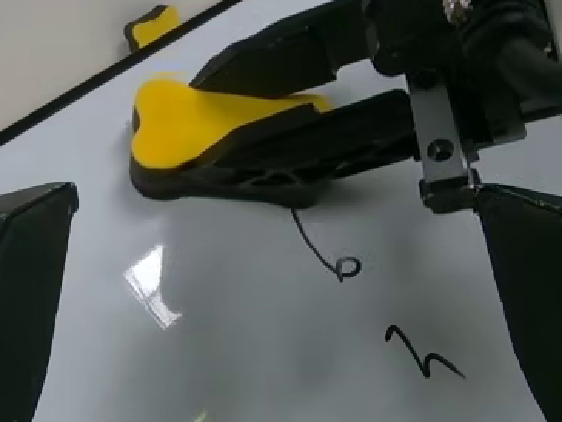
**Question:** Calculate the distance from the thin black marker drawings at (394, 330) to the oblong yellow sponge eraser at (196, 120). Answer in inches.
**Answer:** 3.5 in.

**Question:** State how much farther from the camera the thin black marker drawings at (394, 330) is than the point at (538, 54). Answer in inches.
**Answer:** 4.2 in.

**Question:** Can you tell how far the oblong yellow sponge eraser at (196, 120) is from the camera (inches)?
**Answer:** 7.2 in.

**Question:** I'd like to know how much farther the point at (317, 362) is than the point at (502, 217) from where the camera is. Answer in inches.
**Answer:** 3.2 in.

